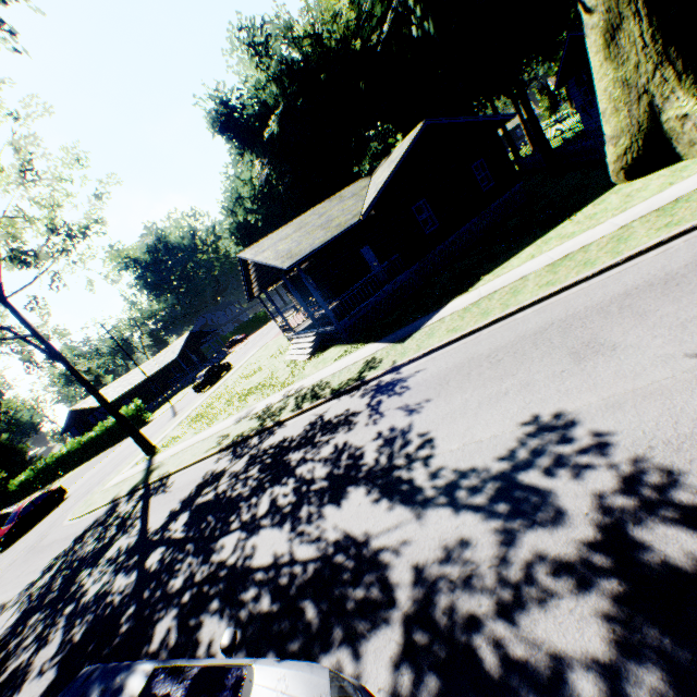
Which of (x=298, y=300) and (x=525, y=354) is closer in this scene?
(x=525, y=354)

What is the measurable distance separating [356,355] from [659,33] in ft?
44.3

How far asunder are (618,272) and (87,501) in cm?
2738

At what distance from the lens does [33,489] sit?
51.6 metres

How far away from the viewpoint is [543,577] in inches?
140

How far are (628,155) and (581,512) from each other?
547 inches

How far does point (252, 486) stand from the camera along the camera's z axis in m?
9.46

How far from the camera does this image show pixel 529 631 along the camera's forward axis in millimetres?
3260

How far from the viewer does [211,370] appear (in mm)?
34438

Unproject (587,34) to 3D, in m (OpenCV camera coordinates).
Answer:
(8.01, -10.53, 11.68)

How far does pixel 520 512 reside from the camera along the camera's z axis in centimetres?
431

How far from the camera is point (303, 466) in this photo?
28.5 feet

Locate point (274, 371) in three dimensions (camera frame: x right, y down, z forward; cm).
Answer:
(-455, 145, 2156)

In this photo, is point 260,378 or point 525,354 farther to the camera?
point 260,378

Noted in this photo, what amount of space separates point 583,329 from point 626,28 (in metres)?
11.1

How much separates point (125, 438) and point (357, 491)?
43488 millimetres

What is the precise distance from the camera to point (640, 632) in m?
2.83

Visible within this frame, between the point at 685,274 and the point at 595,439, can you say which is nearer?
the point at 595,439

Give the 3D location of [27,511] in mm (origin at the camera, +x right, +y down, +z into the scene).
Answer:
(-23396, 11877, 25422)

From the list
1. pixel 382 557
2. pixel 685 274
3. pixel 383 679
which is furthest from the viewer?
pixel 685 274

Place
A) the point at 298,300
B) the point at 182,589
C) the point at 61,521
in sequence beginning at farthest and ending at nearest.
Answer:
the point at 61,521 → the point at 298,300 → the point at 182,589

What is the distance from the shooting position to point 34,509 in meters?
25.7

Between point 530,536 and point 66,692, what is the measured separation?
5410 mm
